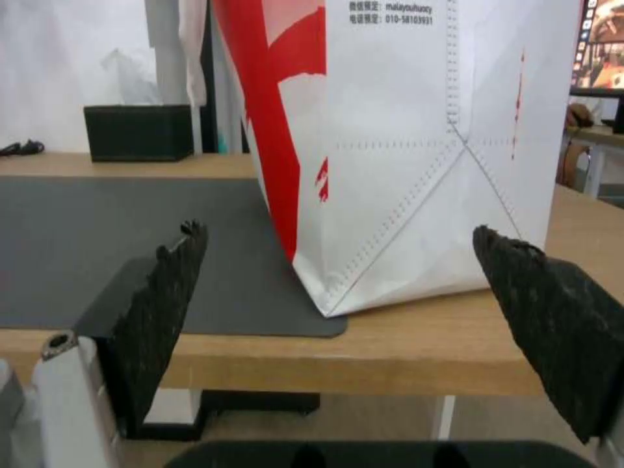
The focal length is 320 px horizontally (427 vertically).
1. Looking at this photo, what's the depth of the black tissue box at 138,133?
Approximately 72.7 centimetres.
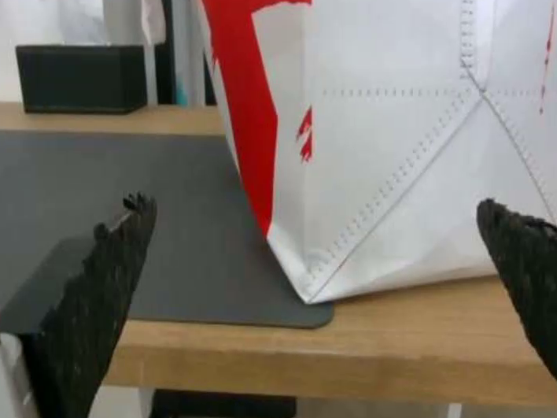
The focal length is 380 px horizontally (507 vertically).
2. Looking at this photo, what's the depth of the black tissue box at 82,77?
Approximately 73.2 centimetres.
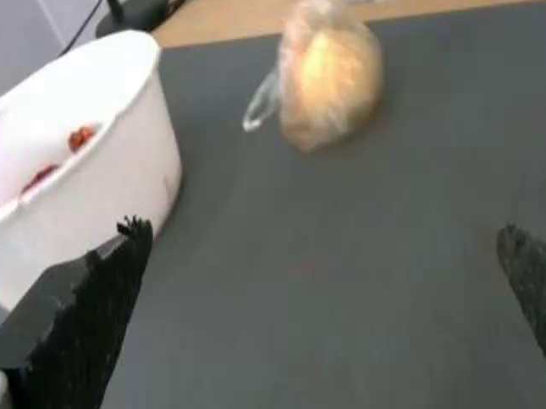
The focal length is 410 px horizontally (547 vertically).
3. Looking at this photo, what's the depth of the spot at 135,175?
Approximately 33.4 centimetres.
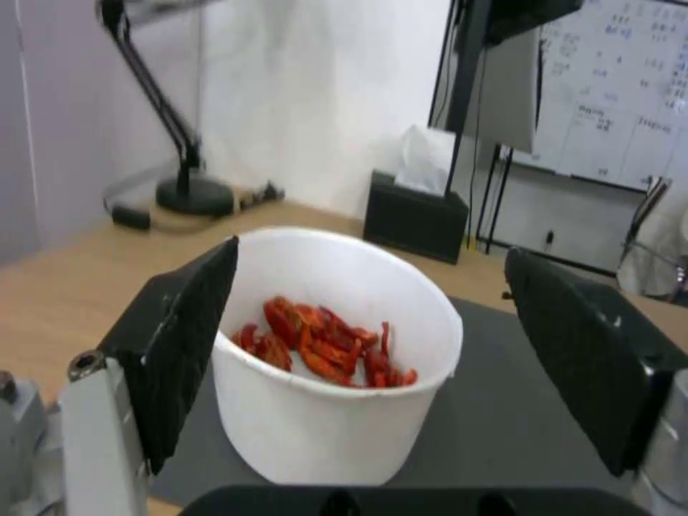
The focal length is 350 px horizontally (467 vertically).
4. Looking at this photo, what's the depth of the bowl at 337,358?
Approximately 35.6 centimetres.
